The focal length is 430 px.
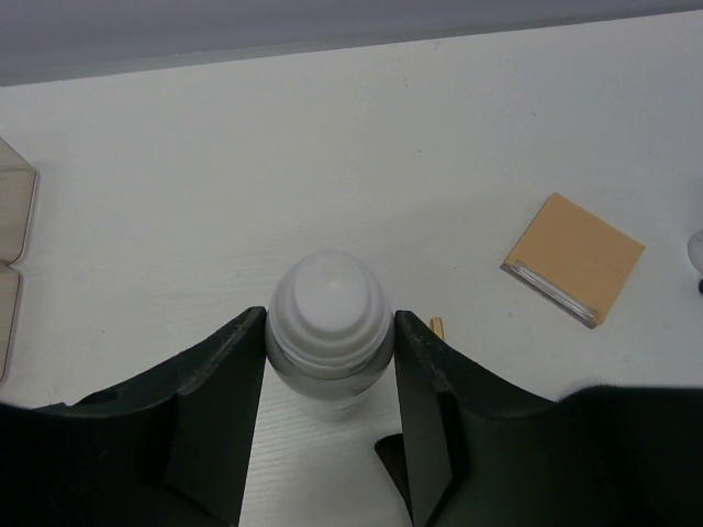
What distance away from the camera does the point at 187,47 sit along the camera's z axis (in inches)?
14.10

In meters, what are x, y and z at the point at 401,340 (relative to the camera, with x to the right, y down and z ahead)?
(0.016, 0.020, 0.124)

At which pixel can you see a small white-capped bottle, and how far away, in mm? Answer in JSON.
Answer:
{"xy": [331, 320], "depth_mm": 107}

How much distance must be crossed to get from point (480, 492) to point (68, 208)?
1.048ft

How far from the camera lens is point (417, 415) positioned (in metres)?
0.099

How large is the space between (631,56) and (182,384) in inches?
16.90

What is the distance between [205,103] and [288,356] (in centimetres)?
27.4

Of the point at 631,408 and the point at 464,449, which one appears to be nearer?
the point at 631,408

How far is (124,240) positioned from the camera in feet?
0.921

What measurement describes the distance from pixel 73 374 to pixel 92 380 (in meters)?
0.013

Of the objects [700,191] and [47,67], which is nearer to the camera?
[700,191]

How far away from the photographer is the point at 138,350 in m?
0.252

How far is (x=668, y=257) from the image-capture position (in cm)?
27.9

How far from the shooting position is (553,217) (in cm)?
27.9

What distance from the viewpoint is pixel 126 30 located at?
342 millimetres

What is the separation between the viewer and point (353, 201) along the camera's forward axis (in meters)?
0.294

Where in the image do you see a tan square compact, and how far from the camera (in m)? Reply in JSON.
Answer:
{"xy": [576, 258], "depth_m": 0.269}

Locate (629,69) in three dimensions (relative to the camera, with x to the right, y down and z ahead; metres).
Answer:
(0.231, -0.164, 0.346)

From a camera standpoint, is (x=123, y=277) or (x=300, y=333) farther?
(x=123, y=277)
